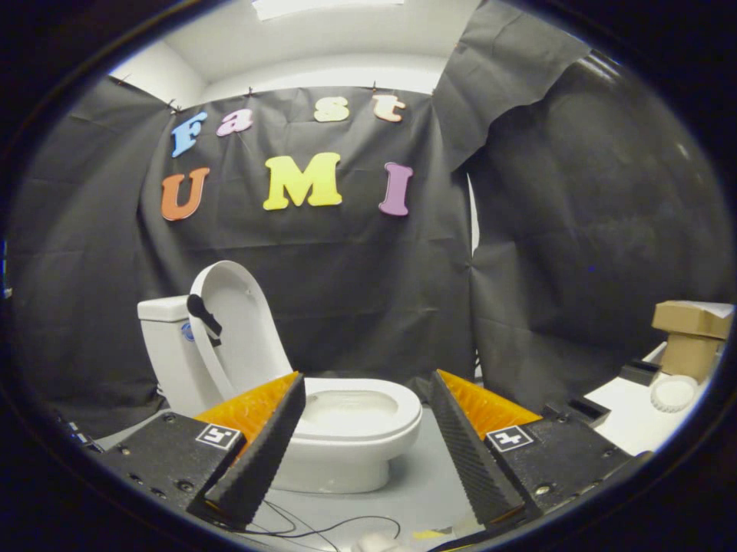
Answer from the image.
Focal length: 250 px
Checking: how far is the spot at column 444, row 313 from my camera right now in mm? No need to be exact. roughly 1184 millimeters
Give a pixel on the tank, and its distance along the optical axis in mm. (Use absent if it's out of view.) column 171, row 352, 360 millimeters
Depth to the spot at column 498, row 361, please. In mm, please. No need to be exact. roughly 810 millimeters
